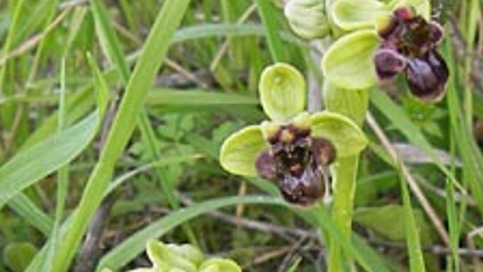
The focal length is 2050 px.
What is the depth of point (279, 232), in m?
0.435
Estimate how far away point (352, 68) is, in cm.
31.4
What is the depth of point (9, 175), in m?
0.336
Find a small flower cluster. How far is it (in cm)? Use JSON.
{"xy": [376, 42], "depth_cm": 31.2}
